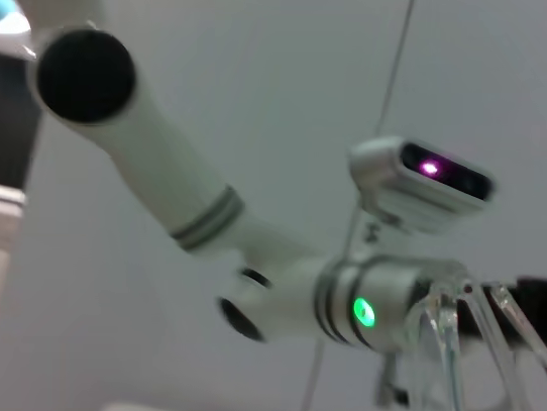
What's the camera's distance to the spot at (50, 204)? [mm] Answer in JSON. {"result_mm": 734}
how far away is the spot at (50, 204) from the spot at (229, 9)
[mm] Answer in JSON. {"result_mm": 311}
How much further from the camera does the spot at (19, 157) appear to be than the spot at (279, 70)? [mm] Answer in JSON. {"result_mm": 3283}
i need the depth for the spot at (370, 402)
[mm] Answer in JSON. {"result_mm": 753}
How far away from the viewer does the spot at (229, 9) sit? [mm] Answer in JSON. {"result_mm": 724}
What's the depth to the spot at (13, 349)? [mm] Answer in JSON. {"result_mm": 739}
Find the distance between the spot at (440, 130) and the camera. [mm] Answer in JSON. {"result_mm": 732}
